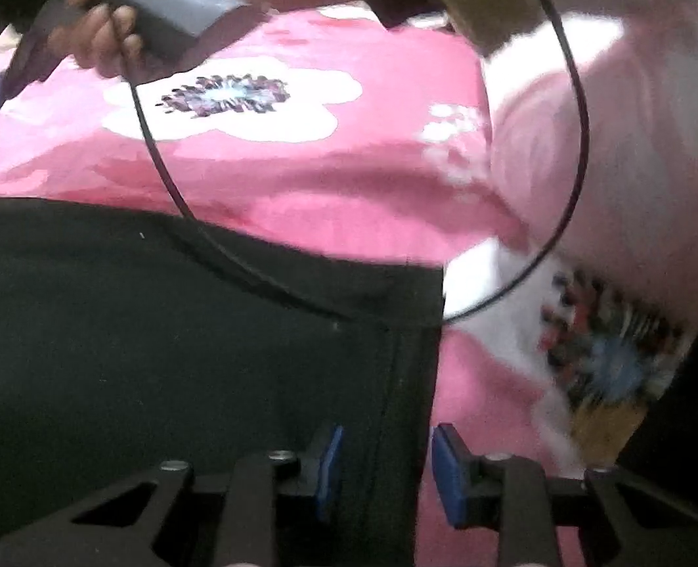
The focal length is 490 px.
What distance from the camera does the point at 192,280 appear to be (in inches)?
8.64

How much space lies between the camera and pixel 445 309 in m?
0.23

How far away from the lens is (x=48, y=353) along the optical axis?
0.577 ft

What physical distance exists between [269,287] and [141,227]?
0.09m

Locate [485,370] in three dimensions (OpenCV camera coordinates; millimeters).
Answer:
(61, 39, 213)

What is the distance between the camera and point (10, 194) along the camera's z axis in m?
0.28

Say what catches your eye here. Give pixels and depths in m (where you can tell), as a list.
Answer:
- black cable [576, 86]
- pale pink pillow [634, 164]: 0.205 m
- black garment [87, 355]: 0.179 m

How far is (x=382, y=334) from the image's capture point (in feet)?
0.68

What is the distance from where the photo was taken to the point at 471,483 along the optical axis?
3.92 inches

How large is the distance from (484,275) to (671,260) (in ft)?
0.34

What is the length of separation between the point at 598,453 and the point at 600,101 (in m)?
0.18

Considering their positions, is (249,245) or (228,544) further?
(249,245)

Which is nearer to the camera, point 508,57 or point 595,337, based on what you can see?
point 595,337

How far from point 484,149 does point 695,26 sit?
21.3 centimetres

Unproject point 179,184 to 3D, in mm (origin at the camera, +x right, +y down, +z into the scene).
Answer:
(-108, -63, 296)

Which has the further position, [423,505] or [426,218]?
[426,218]

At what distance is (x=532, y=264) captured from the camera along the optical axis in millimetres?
269

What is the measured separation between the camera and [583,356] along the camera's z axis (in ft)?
0.81
